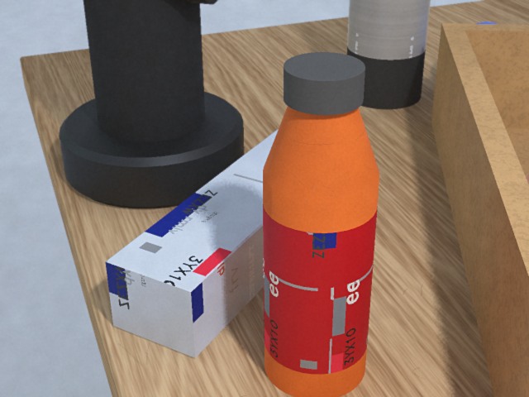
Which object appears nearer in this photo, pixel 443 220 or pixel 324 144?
pixel 324 144

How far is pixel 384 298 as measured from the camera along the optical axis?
0.410 metres

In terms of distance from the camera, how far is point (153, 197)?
48.1 centimetres

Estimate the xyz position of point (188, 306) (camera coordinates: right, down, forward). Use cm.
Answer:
(-3.4, 4.8, 35.7)

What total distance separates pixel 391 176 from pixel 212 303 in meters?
0.195

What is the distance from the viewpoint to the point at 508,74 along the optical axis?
0.558 m

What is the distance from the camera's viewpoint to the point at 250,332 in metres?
0.387

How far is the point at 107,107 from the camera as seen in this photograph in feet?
1.596

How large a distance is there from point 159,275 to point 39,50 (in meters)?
3.024

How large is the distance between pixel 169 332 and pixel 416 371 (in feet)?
0.373

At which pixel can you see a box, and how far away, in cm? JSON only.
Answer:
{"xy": [195, 261], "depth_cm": 37.0}

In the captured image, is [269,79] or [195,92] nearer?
[195,92]

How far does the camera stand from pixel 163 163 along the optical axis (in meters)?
0.472

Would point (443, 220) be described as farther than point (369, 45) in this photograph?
No

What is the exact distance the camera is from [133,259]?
37.3 cm

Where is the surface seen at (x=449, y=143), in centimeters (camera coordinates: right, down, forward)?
(11.6, -3.4, 50.4)

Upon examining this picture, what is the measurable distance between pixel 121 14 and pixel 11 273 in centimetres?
153.3

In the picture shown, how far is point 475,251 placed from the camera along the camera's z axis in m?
0.403
